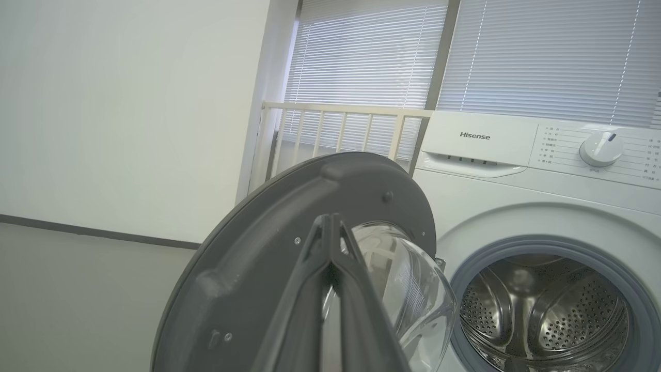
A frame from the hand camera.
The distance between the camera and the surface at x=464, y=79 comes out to 1.13 metres.
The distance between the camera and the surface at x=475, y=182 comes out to 0.50 metres.
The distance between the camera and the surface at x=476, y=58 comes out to 1.10 metres.
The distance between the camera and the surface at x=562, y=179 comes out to 0.43 metres.
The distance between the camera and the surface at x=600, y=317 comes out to 0.66 metres.
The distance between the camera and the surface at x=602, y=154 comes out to 0.40 metres.
